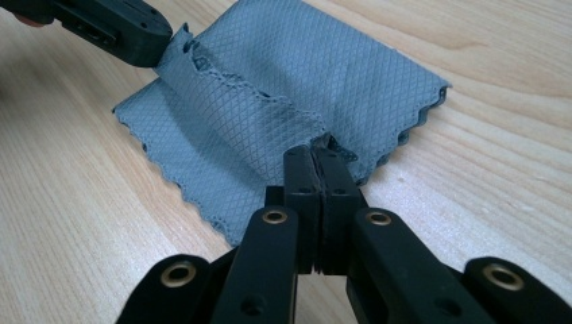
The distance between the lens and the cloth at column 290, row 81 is fourteen centimetres.
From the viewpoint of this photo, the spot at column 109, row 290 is twelve centimetres away.
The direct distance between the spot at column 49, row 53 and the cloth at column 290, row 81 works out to seventeen centimetres.
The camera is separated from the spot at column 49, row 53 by twenty centimetres.
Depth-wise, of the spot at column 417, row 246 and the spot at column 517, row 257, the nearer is the spot at column 417, row 246.
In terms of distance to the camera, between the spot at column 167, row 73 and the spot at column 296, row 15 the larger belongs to the spot at column 296, row 15.
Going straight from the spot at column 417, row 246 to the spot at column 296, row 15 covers thirteen centimetres.
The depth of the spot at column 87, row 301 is twelve centimetres.
